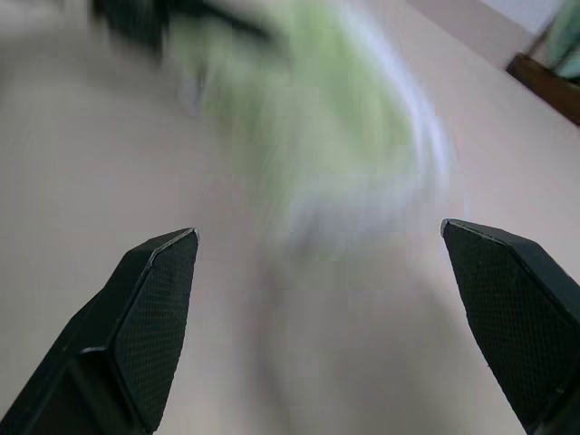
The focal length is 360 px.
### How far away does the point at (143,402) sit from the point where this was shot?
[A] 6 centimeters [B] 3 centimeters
A

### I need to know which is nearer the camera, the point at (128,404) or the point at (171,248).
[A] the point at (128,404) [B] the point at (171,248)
A

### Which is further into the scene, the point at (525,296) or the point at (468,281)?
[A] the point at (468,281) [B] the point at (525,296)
A

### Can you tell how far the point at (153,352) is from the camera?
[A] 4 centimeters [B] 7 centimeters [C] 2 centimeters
B

